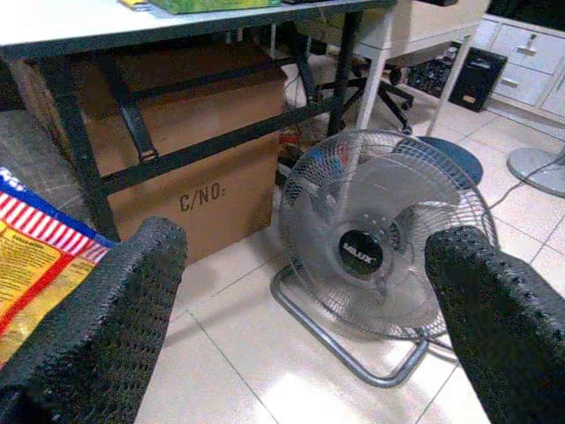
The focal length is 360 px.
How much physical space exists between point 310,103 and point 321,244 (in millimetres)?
334

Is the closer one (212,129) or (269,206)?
(212,129)

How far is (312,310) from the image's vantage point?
1.01 metres

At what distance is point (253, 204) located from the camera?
112.1 centimetres

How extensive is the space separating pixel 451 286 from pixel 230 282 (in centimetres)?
101.2

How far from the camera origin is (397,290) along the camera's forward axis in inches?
29.56

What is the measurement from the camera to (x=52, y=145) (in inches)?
30.40

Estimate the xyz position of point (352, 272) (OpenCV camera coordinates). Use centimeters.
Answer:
(14.7, 13.5, 76.4)

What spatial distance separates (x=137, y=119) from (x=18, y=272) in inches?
17.10

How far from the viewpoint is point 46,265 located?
8.88 inches

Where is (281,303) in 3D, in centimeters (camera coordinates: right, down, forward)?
(-0.9, 26.8, 101.6)

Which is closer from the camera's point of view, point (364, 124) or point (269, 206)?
point (364, 124)

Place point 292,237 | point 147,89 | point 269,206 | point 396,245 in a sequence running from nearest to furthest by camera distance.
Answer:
point 147,89, point 396,245, point 292,237, point 269,206

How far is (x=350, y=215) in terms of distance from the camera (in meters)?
0.77

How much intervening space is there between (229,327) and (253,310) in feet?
0.27

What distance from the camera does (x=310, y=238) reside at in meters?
0.86

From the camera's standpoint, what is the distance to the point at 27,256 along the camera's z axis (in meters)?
0.22

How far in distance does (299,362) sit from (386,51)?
2.670ft

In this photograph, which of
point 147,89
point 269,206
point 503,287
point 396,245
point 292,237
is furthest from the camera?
point 269,206

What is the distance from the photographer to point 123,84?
1.923 ft

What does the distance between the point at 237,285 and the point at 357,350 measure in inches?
14.91

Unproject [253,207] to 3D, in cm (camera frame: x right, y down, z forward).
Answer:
(-9.7, -0.8, 113.1)

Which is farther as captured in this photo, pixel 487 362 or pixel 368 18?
pixel 368 18
